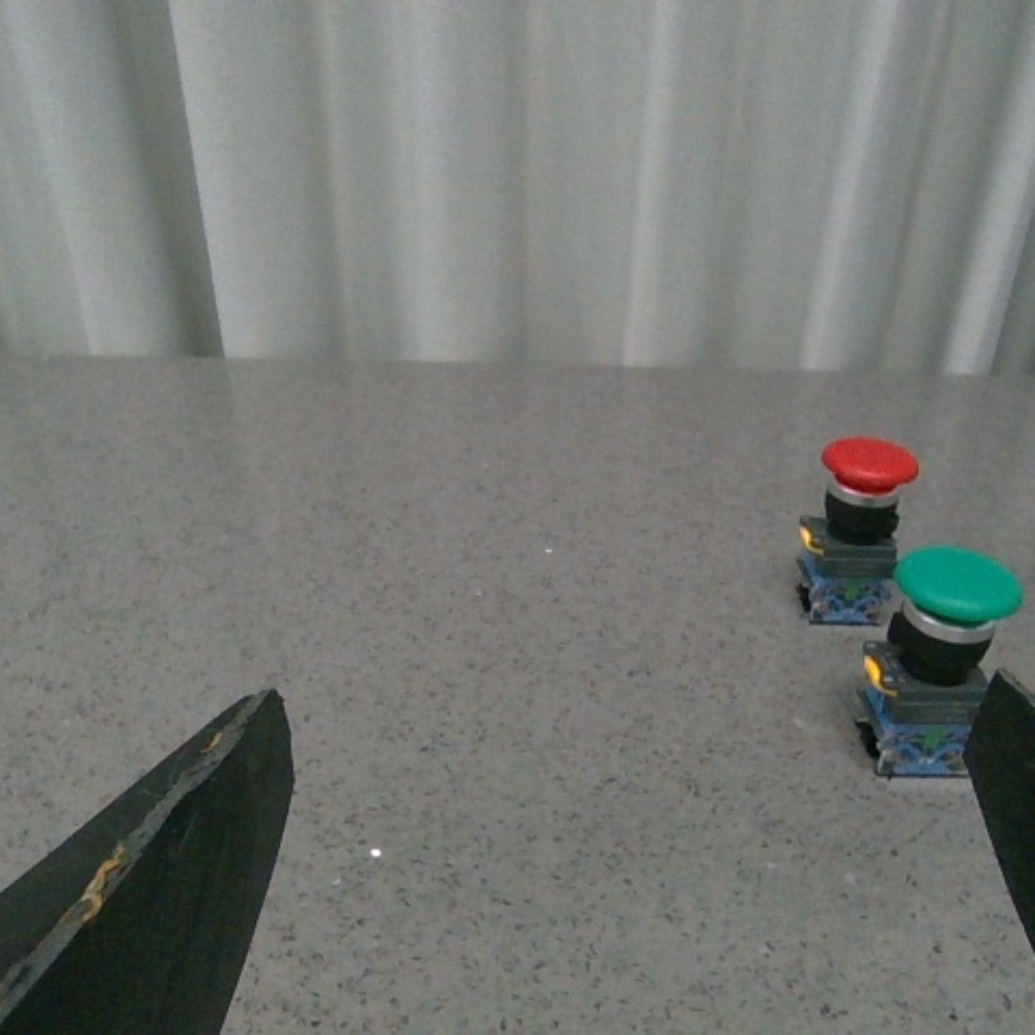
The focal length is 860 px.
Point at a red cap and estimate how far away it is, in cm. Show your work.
Pixel: (867, 464)
Opposite edges: (826, 465), (917, 465)
Size in the image = 917 - 826 = 91 px
Actual size: about 3.6 cm
Distance = focal length * actual size / size in the image = 860 * 3.6 / 91 = 34.0 cm
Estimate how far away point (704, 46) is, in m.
0.576
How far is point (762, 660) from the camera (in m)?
0.357
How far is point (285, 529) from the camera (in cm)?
45.0
